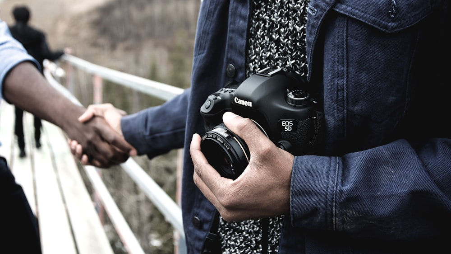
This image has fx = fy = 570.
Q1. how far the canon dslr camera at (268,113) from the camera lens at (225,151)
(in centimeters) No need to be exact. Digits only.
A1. 7

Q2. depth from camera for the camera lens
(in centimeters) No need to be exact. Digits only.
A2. 72

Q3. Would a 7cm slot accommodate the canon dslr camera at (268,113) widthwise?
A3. no

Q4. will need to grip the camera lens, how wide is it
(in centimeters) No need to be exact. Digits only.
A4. 7

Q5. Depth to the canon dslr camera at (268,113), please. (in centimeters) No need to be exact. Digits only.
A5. 74

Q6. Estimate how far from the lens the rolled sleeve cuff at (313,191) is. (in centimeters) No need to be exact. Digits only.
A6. 68

